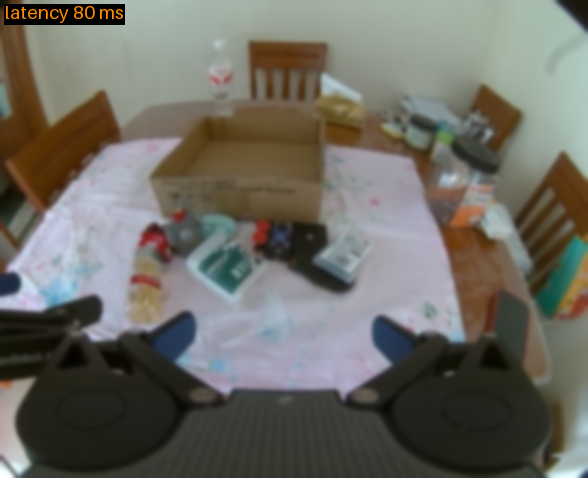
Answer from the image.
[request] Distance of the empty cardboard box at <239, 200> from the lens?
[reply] 15 inches
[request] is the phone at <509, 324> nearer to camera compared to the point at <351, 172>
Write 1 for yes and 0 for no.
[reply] 1
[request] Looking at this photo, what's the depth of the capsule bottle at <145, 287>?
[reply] 11 inches
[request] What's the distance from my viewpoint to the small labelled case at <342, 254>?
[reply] 13 inches
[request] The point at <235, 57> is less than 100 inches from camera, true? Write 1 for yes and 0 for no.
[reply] 1
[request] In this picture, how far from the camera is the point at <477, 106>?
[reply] 42 inches
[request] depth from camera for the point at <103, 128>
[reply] 25 inches
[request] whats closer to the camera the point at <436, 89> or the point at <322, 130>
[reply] The point at <322, 130>
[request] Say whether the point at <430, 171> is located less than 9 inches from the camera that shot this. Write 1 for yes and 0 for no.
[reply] 0
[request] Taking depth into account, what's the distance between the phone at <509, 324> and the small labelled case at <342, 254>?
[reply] 11 inches
